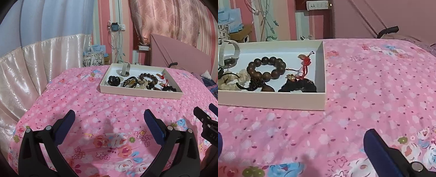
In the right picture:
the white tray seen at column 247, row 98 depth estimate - 25.5 cm
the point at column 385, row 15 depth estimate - 106.5 cm
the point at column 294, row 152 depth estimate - 20.0 cm
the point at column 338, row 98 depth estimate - 29.7 cm
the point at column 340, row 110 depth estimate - 26.9 cm
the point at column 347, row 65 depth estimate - 39.3 cm
